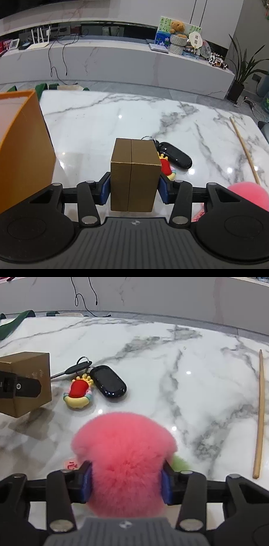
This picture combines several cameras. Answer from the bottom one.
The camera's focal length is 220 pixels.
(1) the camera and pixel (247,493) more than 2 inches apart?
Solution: Yes
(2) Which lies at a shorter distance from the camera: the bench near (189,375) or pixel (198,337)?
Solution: The bench near (189,375)
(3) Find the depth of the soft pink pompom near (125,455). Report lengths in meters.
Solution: 0.105 meters
